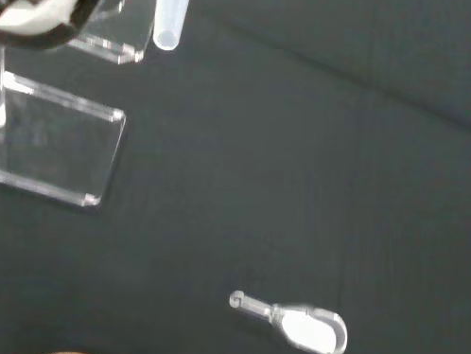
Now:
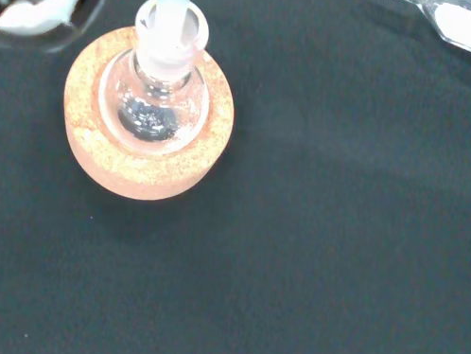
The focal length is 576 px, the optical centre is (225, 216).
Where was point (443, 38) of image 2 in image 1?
[289, 343]
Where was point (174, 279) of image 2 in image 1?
out of view
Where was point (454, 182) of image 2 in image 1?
out of view
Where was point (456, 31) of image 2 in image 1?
[298, 334]
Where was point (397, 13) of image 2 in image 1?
[257, 320]
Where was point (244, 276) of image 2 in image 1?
out of view
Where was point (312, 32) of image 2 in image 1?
[193, 337]
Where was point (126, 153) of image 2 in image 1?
out of view
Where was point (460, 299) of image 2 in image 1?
out of view
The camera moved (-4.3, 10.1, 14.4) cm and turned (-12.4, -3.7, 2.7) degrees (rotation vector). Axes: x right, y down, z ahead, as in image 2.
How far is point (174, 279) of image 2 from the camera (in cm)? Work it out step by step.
Same point in image 1: out of view, so can't triangulate
Depth ≈ 28.4 cm
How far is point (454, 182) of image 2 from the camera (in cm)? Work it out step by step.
Same point in image 1: out of view, so can't triangulate
Depth ≈ 33.5 cm
